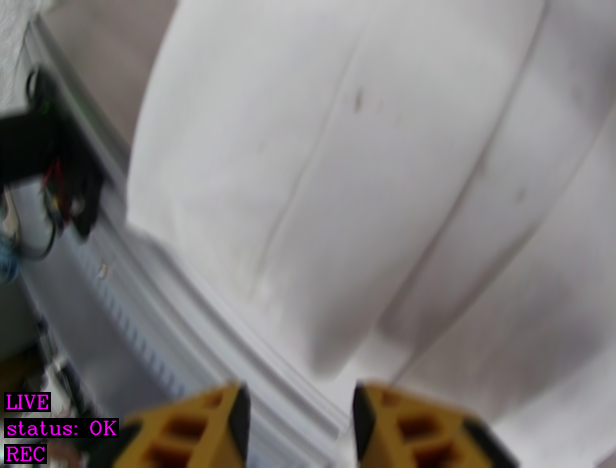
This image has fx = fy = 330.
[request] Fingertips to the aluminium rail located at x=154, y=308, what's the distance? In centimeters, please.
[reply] About 13.9 centimetres
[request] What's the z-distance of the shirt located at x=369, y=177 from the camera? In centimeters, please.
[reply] About 9.9 centimetres
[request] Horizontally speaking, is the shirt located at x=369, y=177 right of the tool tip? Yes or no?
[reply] Yes
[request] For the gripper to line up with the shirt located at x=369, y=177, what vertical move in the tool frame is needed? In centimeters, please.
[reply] Up: 5.6 centimetres
